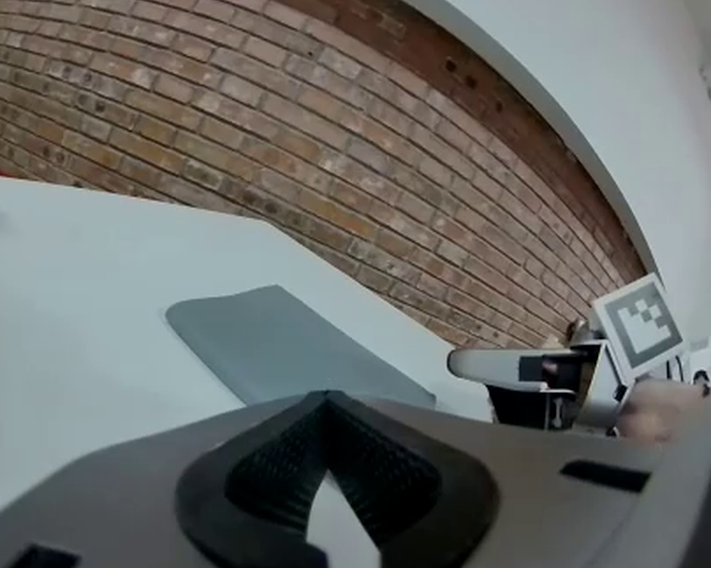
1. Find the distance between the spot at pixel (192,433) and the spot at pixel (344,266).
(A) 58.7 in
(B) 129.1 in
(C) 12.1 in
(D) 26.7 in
D
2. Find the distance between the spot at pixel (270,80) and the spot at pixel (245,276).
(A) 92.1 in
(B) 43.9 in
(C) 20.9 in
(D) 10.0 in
C
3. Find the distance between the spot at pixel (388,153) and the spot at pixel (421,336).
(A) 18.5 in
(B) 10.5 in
A
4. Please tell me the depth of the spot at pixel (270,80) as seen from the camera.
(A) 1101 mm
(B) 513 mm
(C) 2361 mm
B
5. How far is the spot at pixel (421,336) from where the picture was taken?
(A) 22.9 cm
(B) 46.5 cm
B
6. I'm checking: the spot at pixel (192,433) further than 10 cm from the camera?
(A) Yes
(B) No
B
